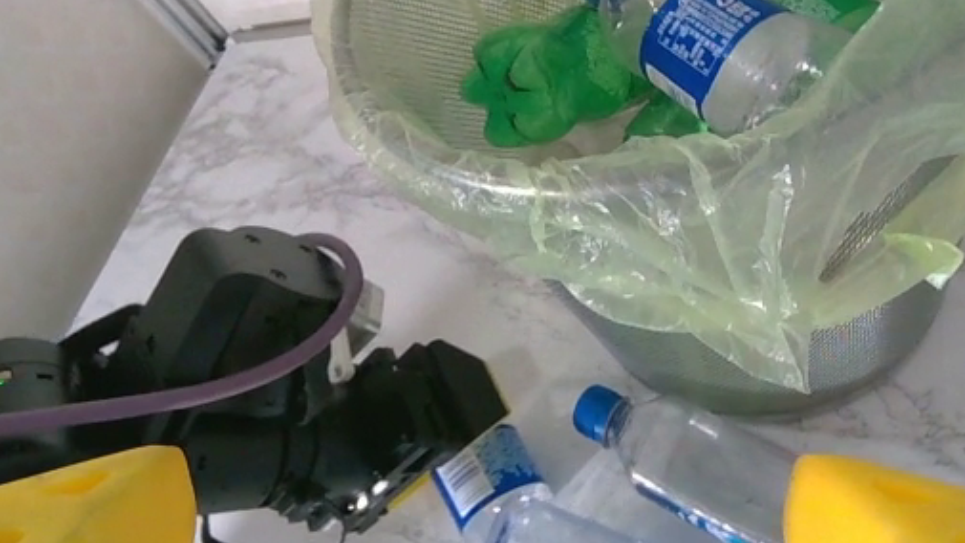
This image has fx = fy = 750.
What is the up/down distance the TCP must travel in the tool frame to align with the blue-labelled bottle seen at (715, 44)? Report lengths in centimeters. Up: 0.3cm.
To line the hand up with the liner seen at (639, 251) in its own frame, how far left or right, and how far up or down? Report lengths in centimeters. Right: 4.0cm; down: 2.6cm.
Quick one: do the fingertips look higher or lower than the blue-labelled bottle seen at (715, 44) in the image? Lower.
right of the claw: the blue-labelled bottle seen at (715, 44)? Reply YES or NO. YES.
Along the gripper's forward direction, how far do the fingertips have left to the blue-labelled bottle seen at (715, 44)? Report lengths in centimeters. 23.1cm.
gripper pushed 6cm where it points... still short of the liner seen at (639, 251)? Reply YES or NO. YES.
